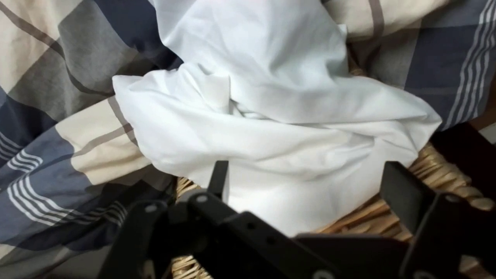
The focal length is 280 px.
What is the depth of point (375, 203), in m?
0.25
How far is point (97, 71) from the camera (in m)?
0.29
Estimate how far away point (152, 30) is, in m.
0.26
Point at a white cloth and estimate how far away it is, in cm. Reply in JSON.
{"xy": [262, 105], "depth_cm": 21.7}
